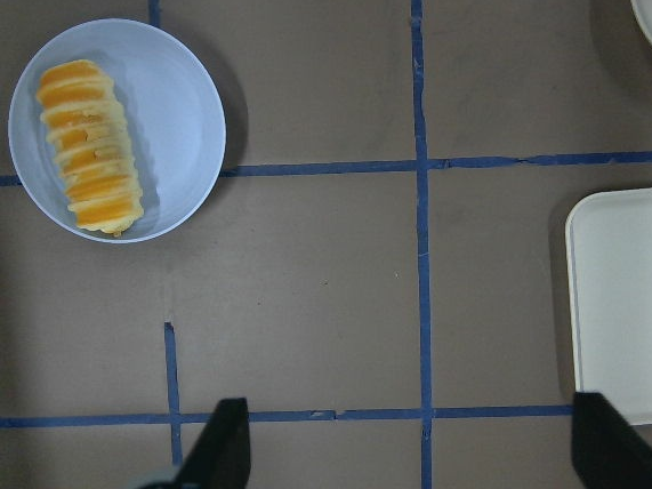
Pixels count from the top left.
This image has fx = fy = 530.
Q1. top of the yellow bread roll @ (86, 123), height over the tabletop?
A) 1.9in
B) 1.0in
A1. A

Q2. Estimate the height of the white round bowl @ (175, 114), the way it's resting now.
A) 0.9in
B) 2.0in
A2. A

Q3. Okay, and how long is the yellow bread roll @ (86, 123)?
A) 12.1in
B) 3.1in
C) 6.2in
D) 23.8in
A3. C

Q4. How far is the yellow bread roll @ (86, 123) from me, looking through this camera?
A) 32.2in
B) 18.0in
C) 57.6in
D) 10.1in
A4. B

